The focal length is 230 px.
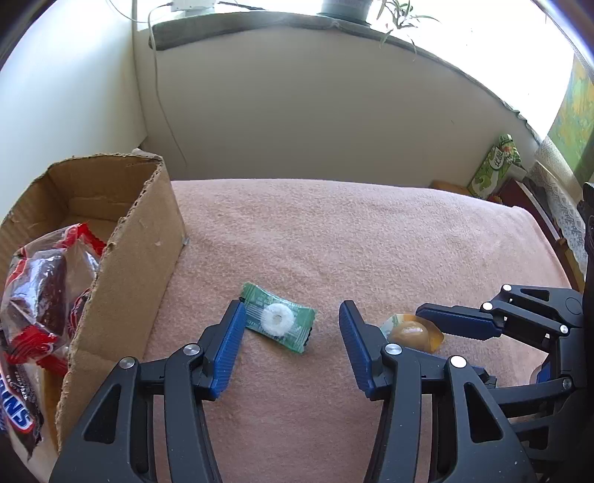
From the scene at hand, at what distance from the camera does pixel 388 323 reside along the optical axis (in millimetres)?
127

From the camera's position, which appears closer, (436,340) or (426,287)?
(436,340)

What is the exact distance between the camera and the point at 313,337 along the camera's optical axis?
0.12 metres

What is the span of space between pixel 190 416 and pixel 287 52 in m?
0.58

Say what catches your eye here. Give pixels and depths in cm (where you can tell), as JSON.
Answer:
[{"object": "green carton", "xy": [496, 167]}, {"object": "green-wrapped ring candy", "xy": [277, 317]}, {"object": "cardboard box", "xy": [126, 260], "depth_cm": 7.6}, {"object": "pink blanket", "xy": [334, 230], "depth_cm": 16.9}, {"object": "plant", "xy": [393, 14]}]

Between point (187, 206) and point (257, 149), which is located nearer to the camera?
point (187, 206)

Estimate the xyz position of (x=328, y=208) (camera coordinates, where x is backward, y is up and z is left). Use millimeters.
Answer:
(-182, 31, -29)

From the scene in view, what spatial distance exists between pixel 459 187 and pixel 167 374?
1.04 meters

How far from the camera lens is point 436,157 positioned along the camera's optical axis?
63.3 cm

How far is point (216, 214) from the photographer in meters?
0.17

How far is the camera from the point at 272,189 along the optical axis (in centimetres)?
19.0

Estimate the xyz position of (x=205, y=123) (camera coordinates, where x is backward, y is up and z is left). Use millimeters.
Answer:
(-489, 311, 220)

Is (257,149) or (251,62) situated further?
(257,149)

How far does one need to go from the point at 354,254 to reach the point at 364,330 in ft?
0.25

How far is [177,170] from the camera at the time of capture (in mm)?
584

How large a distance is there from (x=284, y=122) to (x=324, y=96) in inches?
4.83

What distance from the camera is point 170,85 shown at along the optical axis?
1.279 ft

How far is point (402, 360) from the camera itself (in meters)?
0.07
